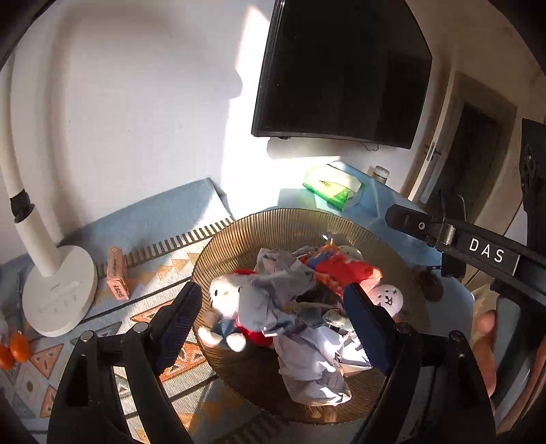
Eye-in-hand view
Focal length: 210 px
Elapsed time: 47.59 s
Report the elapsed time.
47.59 s
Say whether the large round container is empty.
No, it isn't empty.
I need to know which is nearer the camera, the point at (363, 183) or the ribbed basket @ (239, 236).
The ribbed basket @ (239, 236).
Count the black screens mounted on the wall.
There is one black screen on the wall.
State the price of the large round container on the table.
Can't tell from the photo.
